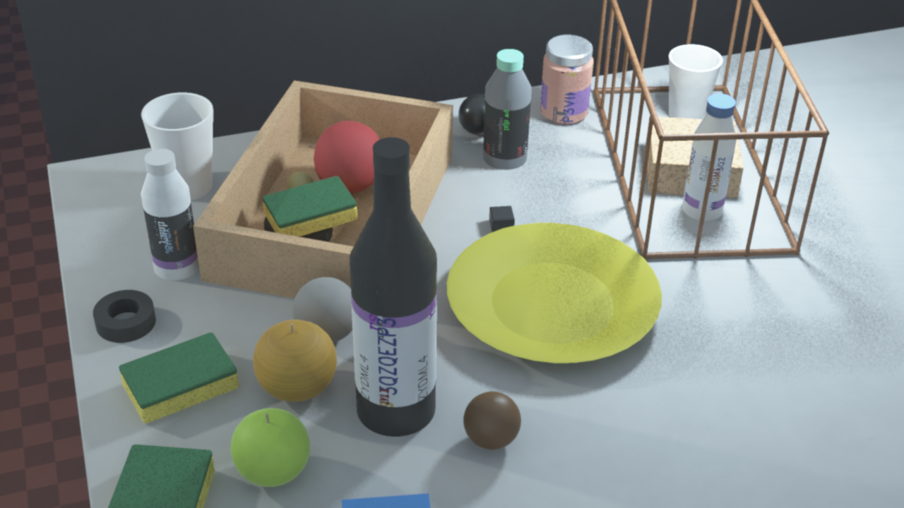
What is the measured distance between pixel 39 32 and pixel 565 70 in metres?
0.77

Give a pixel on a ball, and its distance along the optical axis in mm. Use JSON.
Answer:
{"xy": [325, 306], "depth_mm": 1221}

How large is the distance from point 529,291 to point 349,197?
0.741ft

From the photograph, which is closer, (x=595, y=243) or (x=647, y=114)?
(x=595, y=243)

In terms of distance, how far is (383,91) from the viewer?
79.17 inches

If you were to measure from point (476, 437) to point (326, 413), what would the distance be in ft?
0.51

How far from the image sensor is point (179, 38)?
1.84 meters

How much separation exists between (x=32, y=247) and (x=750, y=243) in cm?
191.8

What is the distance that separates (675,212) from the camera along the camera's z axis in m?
1.45

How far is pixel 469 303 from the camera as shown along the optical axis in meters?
1.29

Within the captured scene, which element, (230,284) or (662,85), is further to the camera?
(662,85)

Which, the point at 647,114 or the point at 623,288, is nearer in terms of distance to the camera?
the point at 623,288

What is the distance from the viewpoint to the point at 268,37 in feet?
6.19

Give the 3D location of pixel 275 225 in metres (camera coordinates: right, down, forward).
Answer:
(-0.191, -0.031, 1.352)

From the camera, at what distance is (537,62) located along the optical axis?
207.1 cm

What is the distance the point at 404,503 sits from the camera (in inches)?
42.23

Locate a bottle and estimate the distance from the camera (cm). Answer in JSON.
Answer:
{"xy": [169, 217], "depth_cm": 128.5}

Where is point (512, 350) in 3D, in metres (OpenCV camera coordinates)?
(0.060, 0.095, 1.231)

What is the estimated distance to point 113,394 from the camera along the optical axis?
3.954 feet
